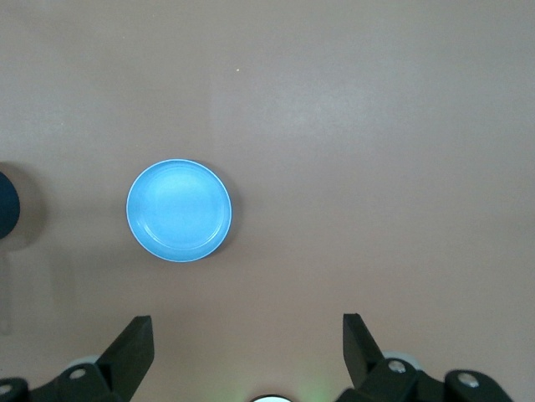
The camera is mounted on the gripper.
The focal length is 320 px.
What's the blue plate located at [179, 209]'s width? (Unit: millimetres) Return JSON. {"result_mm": 198}
